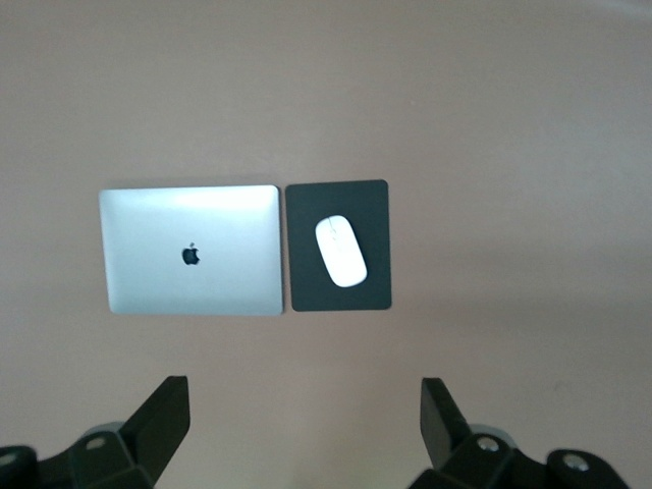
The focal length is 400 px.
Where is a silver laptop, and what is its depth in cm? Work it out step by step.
Position in the image: (196, 250)
Edges: (103, 254), (281, 249)
Apparent size = sqrt((281 - 103)**2 + (254 - 249)**2) = 178 px
True size ~ 30.7 cm
Distance from the camera = focal length * true size / apparent size = 400 * 30.7 / 178 = 69.0 cm
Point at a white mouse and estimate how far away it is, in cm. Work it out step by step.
Position in the image: (333, 231)
Edges: (328, 217), (352, 285)
Apparent size = sqrt((352 - 328)**2 + (285 - 217)**2) = 72 px
True size ~ 11.3 cm
Distance from the camera = focal length * true size / apparent size = 400 * 11.3 / 72 = 62.8 cm
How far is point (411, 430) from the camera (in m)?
0.665
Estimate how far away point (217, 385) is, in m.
0.685
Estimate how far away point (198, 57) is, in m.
0.617
